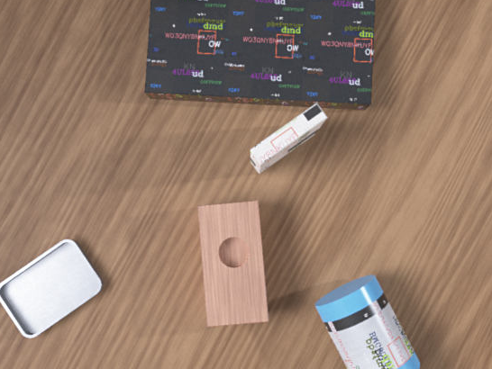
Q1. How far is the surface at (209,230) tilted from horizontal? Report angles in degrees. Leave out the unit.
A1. 0

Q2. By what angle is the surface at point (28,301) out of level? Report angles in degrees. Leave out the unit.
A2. 0

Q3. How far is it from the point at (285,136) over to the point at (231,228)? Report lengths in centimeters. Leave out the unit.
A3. 10.2

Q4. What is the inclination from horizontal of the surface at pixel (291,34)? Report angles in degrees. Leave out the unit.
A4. 0

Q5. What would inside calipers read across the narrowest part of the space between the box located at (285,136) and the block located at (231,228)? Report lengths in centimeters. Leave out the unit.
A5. 2.5

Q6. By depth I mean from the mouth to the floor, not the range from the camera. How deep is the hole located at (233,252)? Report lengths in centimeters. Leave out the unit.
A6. 1.1

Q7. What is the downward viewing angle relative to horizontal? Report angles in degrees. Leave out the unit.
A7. 87

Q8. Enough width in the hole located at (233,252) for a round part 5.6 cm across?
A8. no

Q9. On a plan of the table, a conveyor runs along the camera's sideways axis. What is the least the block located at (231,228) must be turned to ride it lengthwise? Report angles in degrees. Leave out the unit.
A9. 85

